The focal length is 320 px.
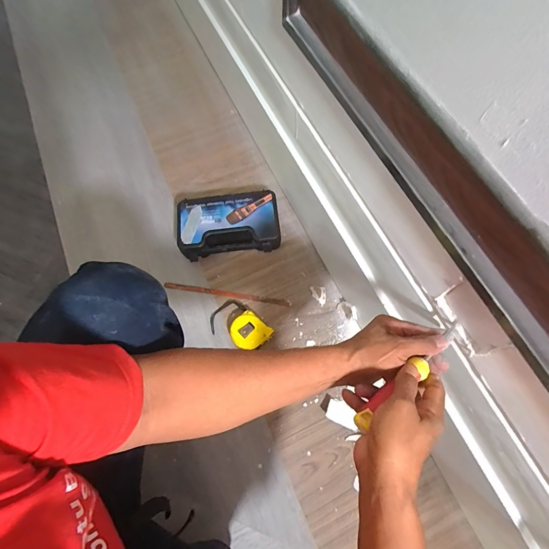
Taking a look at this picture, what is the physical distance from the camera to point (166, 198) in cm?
83.9

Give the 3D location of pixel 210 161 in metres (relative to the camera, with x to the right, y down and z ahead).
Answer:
(-0.183, -0.320, 0.895)

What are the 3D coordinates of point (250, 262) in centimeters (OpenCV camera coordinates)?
(-5.9, -2.9, 77.5)

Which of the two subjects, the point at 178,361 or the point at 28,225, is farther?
the point at 28,225

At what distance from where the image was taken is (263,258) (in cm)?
77.8

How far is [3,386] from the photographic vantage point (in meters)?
0.211

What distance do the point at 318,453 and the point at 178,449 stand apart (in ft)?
0.919

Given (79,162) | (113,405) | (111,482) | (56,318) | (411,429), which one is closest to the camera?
(113,405)

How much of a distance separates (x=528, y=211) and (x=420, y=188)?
0.397 ft

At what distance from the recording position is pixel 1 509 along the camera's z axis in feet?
0.602

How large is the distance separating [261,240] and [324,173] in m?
0.228

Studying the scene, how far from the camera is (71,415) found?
242 mm

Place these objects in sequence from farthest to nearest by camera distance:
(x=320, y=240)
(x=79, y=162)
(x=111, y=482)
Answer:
(x=79, y=162) → (x=320, y=240) → (x=111, y=482)

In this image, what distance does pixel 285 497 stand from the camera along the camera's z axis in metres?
0.601

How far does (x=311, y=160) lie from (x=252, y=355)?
0.406 meters

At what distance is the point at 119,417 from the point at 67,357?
69 millimetres

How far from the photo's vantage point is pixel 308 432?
0.639 metres

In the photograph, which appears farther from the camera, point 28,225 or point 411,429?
point 28,225

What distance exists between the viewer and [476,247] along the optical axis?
314 mm

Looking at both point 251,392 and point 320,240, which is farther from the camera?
point 320,240

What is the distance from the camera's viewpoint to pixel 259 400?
1.161 feet

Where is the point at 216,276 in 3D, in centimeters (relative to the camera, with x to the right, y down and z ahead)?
(-14.1, 0.4, 77.2)

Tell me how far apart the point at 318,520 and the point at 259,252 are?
0.557 metres
